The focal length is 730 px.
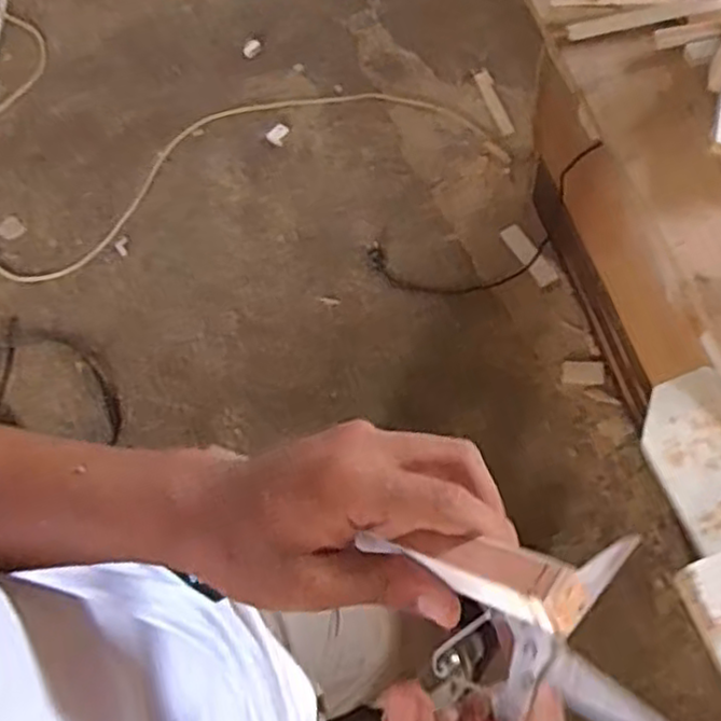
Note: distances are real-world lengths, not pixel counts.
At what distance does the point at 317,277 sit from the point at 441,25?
0.902 meters

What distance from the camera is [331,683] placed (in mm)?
781

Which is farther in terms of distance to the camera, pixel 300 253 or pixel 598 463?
pixel 300 253

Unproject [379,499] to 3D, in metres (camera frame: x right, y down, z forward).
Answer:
(0.010, 0.057, 0.320)

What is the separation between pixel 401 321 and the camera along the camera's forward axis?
1.632 metres

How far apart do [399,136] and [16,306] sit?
3.088ft

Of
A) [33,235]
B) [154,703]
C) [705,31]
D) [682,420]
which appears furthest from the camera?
[33,235]

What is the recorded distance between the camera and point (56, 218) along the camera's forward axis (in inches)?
72.06

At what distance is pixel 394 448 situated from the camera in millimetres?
343

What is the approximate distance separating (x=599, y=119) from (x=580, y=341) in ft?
2.364

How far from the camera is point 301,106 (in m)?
1.844

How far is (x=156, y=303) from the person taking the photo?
168.2 centimetres

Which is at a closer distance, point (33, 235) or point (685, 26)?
point (685, 26)

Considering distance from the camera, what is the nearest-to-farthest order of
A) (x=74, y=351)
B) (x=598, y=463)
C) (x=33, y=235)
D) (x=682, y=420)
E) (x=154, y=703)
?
(x=154, y=703), (x=682, y=420), (x=598, y=463), (x=74, y=351), (x=33, y=235)

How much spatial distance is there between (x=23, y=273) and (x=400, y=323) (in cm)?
86.1

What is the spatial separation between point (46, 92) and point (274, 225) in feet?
2.444

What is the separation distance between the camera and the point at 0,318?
1.738m

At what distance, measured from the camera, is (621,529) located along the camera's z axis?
140.5 centimetres

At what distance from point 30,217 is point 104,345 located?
17.20 inches

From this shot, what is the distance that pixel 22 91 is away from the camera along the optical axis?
1969 mm

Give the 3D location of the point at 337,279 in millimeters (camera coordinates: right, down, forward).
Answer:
(-46, -189, 1667)

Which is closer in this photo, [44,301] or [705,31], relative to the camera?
[705,31]

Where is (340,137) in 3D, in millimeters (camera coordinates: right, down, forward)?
(-50, -565, 1802)
